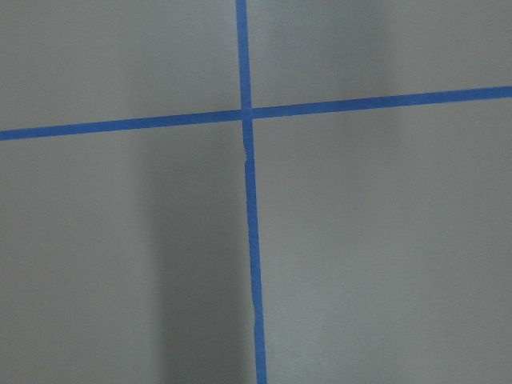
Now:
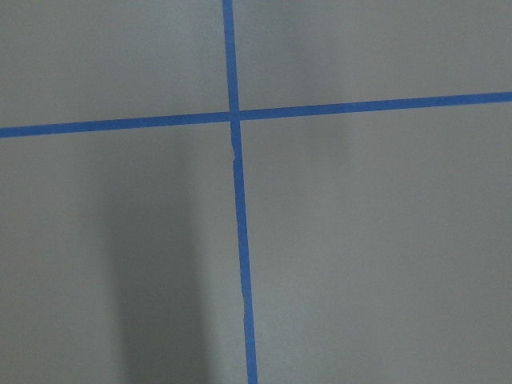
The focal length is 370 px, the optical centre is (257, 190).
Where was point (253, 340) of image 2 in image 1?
[263, 350]
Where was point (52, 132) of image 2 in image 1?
[63, 132]
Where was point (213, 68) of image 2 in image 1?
[224, 63]
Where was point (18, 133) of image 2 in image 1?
[32, 133]
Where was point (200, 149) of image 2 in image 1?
[210, 149]
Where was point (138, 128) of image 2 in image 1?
[147, 127]
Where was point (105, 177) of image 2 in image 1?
[114, 177]
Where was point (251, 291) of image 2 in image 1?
[262, 299]
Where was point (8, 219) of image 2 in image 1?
[22, 219]
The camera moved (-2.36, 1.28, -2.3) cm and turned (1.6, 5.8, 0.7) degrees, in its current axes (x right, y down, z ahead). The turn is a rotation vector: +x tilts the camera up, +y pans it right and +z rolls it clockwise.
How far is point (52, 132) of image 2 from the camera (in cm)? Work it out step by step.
Same point in image 1: (63, 132)
Lens distortion: small
Without the rotation = (63, 132) rotated by (-1.6, -5.8, -0.7) degrees = (13, 142)
Shift in x = 13 - 52 = -39 px
Pixels from centre = 13 - 257 = -244 px
Depth = (focal length * move right - pixels from centre * move ahead) / shift = (370 * (-2.36) - (-244) * (-2.3)) / (-39) = (-873.2 - 561.2) / (-39) = -1434.4 / (-39) = 36.8 cm
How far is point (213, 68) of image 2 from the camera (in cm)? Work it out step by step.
Same point in image 1: (224, 63)
Lens distortion: small
Without the rotation = (224, 63) rotated by (-1.6, -5.8, -0.7) degrees = (185, 73)
Shift in x = 185 - 213 = -28 px
Pixels from centre = 185 - 257 = -72 px
Depth = (focal length * move right - pixels from centre * move ahead) / shift = (370 * (-2.36) - (-72) * (-2.3)) / (-28) = (-873.2 - 165.6) / (-28) = -1038.8 / (-28) = 37.1 cm
